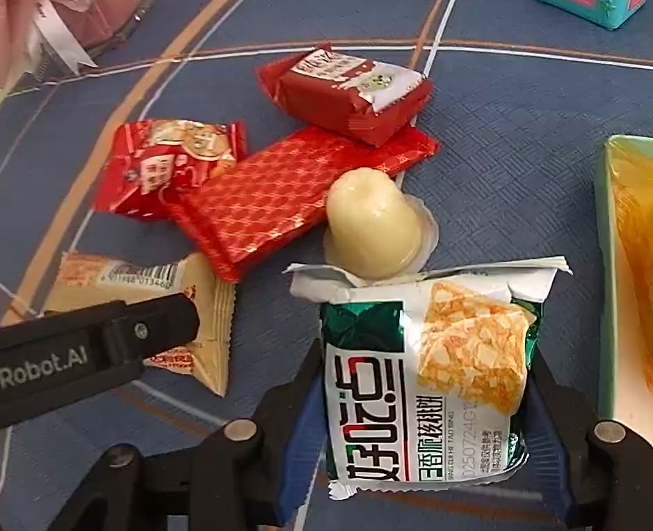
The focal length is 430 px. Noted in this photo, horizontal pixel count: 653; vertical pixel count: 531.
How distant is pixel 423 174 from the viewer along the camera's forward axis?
190mm

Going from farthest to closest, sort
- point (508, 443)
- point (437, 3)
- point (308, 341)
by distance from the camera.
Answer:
point (437, 3), point (308, 341), point (508, 443)

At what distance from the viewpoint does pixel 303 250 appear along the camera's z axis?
19.1 cm

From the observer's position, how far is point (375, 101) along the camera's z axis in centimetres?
17.6

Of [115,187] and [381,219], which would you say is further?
[115,187]

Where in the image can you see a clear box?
(117,4)

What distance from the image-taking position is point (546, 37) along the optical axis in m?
0.209

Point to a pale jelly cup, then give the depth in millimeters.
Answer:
(373,226), 152 millimeters

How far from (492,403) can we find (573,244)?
0.305 ft

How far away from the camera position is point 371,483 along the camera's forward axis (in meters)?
0.105

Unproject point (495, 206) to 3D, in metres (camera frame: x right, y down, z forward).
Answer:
(0.071, -0.025, 0.170)

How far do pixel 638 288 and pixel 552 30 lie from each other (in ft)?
0.632

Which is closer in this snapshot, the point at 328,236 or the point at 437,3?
the point at 328,236

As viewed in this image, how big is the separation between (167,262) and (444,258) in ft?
0.455

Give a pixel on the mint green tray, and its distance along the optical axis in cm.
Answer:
(607,269), 12.2 cm

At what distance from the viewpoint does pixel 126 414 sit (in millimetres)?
182

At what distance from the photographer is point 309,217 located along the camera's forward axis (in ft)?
0.582

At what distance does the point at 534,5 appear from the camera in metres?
0.228

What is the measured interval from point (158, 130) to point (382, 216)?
0.126m

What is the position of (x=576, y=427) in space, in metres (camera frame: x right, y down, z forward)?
(0.049, 0.034, 0.072)
